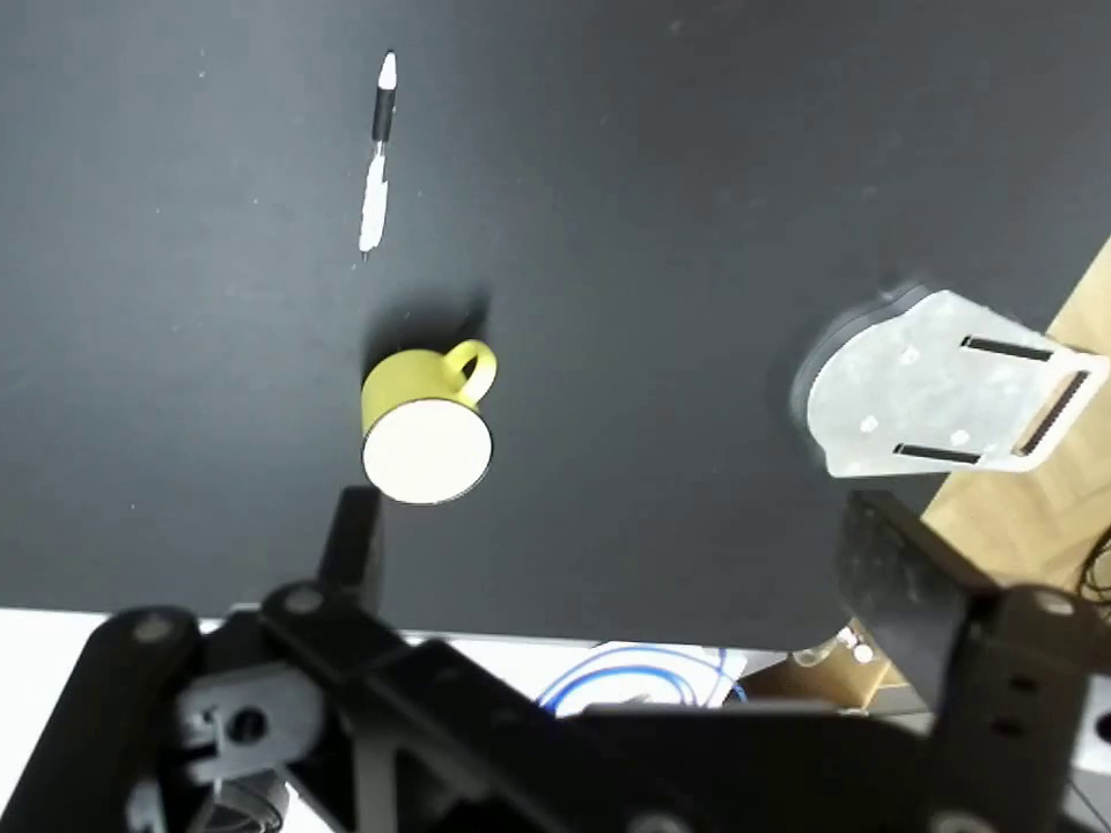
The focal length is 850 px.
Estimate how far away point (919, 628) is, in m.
0.13
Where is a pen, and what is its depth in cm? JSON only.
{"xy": [377, 174], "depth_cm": 58.2}
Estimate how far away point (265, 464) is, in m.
0.70
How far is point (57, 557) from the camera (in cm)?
72.2
